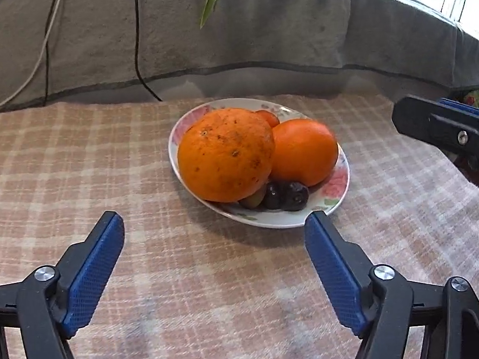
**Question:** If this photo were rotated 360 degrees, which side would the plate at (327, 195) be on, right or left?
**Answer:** right

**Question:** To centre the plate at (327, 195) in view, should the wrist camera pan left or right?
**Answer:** right

